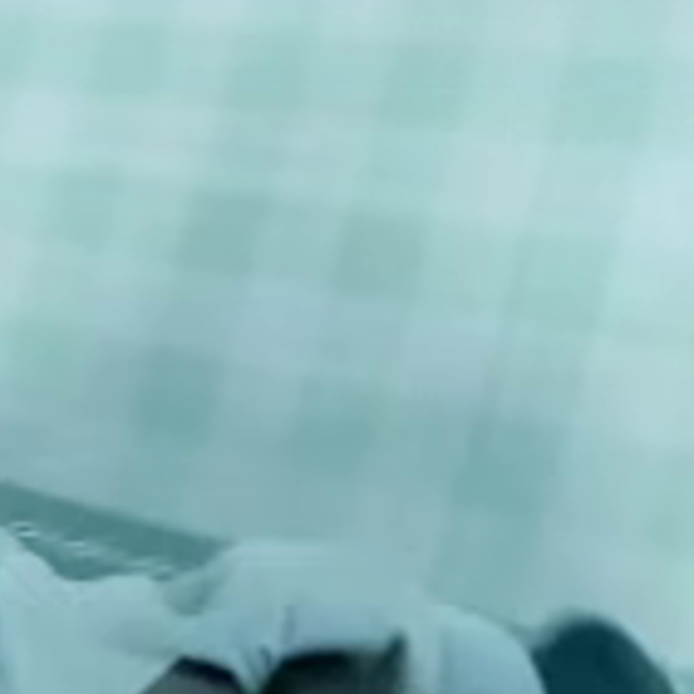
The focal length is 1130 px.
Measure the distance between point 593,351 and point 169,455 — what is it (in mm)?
187

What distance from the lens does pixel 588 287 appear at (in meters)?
0.47

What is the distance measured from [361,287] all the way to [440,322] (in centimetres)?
3.9

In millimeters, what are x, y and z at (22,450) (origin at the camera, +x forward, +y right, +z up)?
(523, -154, -49)

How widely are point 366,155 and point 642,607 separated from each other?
22.9 cm

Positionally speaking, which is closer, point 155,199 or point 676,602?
point 676,602

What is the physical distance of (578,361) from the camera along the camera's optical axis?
46.8cm

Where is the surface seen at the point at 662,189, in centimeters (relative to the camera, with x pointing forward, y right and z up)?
(47.8, 12.7, 6.3)

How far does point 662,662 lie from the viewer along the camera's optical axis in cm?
42.5

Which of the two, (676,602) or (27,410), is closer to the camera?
(676,602)

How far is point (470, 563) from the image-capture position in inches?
17.92

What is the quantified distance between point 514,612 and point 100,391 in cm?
21.3

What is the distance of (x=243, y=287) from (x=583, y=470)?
0.563ft

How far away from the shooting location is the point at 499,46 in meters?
0.52

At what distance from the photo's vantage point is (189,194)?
536mm

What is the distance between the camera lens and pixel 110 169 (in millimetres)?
552

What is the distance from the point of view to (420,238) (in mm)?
501

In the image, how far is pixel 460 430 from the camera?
1.550ft

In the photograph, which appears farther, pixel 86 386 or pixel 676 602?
pixel 86 386

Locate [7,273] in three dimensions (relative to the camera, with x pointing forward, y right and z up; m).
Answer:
(0.554, -0.169, 0.037)

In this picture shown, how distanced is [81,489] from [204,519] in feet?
0.21
